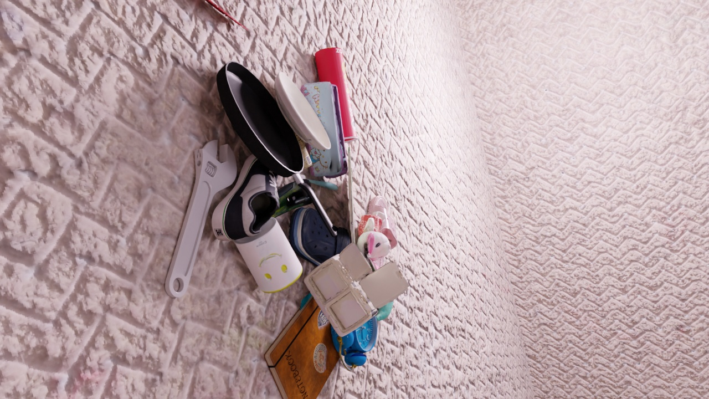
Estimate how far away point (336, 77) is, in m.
1.191
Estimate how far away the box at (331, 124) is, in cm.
114.7
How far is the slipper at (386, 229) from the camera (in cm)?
134.7
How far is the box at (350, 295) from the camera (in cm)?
96.6
